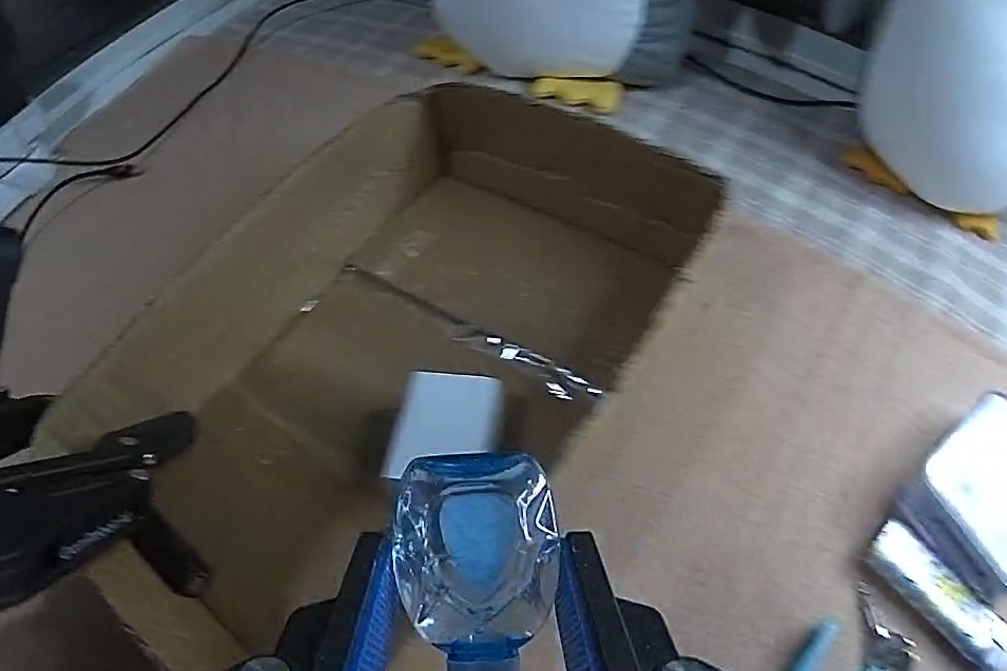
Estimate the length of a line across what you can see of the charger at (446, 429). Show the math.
Real size ≈ 3.9 cm
Edges: (392, 425), (498, 434)
Size in the image = √((498 - 392)² + (434 - 425)²) = 106 px
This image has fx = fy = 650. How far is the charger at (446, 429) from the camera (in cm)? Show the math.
Depth = focal length × real size / size in the image = 650 × 3.9 / 106 = 23.9 cm
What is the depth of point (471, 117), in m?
0.306
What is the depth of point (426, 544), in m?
0.116
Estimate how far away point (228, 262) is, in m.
0.262
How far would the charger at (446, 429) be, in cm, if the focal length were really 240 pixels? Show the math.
Depth = focal length × real size / size in the image = 240 × 3.9 / 106 = 8.8 cm
